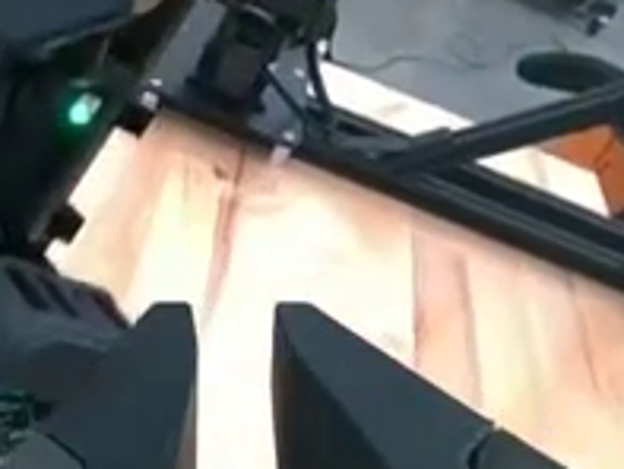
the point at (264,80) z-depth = 777 millimetres
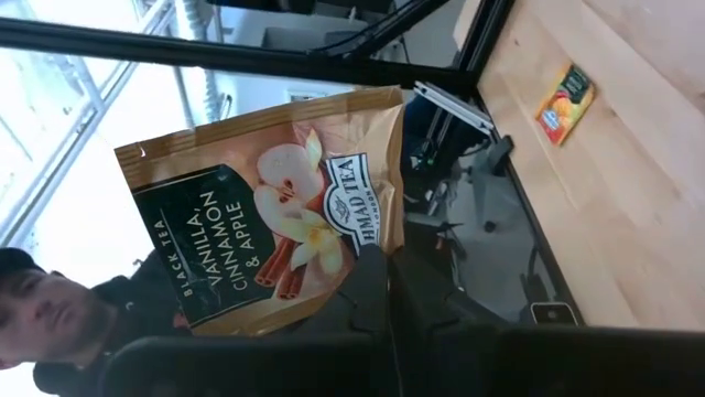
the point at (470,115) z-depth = 580 millimetres
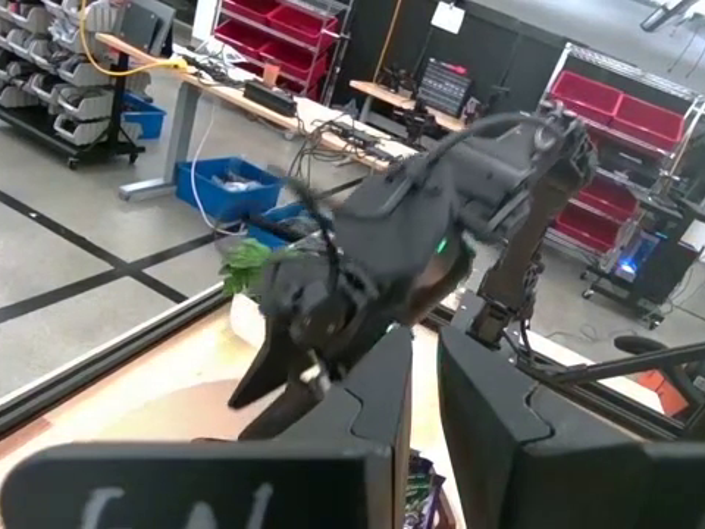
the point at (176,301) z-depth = 2069 millimetres
